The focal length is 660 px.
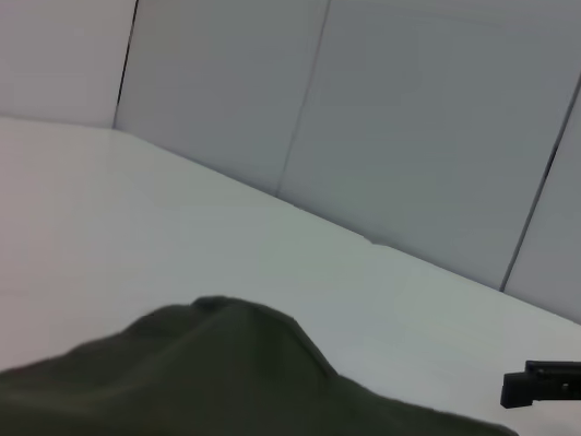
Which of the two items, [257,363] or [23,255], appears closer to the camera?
[257,363]

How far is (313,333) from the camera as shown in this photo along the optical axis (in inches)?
21.67

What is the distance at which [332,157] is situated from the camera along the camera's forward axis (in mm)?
1009

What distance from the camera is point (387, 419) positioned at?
0.43 m

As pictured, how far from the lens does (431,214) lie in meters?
0.93

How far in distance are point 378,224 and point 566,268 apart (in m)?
0.26

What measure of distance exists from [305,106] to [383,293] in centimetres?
41.0

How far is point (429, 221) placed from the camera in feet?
3.05

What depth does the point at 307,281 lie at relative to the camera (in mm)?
686

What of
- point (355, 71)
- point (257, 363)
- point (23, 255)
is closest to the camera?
point (257, 363)

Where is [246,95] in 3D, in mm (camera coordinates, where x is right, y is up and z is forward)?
(-72, 199, 1089)

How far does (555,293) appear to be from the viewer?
2.770ft

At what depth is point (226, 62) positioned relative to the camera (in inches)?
43.45

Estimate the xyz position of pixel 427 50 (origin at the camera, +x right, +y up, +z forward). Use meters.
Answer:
(0.187, 0.228, 0.920)

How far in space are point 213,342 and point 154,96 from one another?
0.80 metres

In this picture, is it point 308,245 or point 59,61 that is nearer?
point 308,245

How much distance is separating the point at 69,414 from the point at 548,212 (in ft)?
2.22

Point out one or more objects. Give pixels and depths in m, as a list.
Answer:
- shirt (217, 414): 0.387 m
